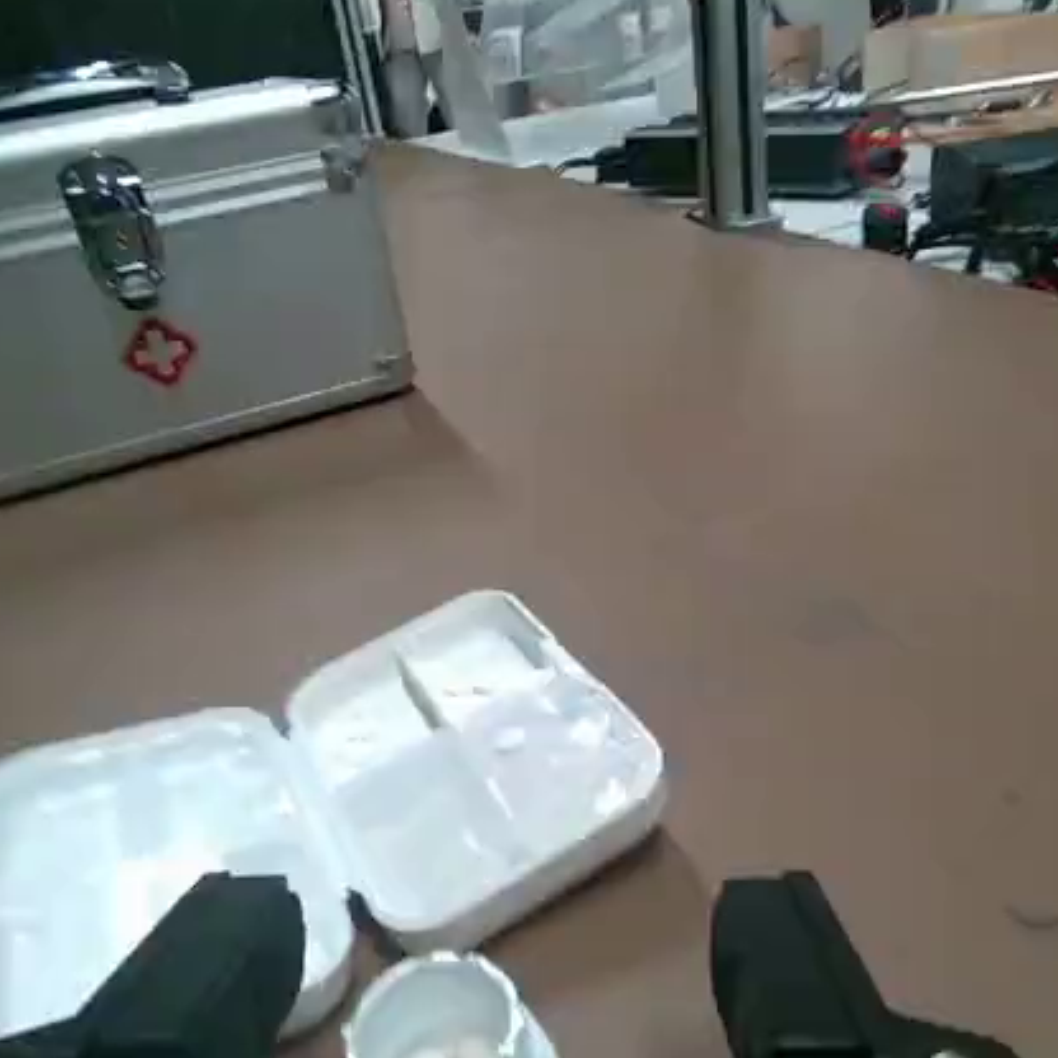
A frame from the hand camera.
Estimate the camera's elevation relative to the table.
18.0 centimeters.
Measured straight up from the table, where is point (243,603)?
0.0 centimeters.
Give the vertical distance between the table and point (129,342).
6.4 centimeters.
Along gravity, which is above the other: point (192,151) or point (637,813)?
Point (192,151).
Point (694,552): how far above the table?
0.0 centimeters.
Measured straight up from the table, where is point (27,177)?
14.2 centimeters.
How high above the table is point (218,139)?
14.3 centimeters.
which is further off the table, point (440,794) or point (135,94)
Point (135,94).
